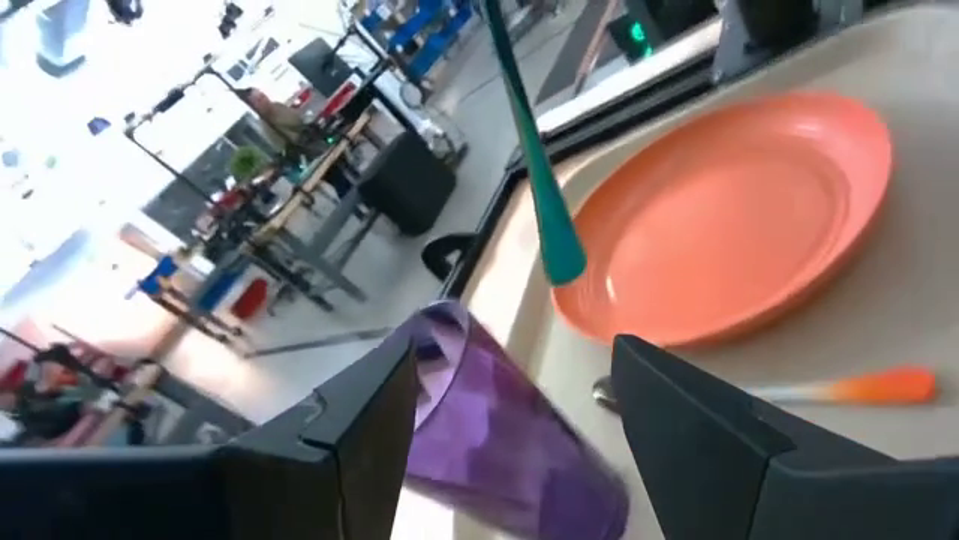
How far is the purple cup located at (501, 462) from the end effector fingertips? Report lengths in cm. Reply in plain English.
Distance from the fingertips to the purple cup located at (501, 462): 13.0 centimetres.
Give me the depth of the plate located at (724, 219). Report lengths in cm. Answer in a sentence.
The picture puts the plate located at (724, 219) at a depth of 37.5 centimetres.
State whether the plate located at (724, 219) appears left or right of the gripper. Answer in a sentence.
Aligning the TCP with the plate located at (724, 219) requires a shift to the right.
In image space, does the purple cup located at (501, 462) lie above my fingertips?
No.
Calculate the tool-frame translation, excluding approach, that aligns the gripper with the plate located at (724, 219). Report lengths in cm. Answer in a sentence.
Move the gripper 17.6 centimetres to the right and 3.3 centimetres down.
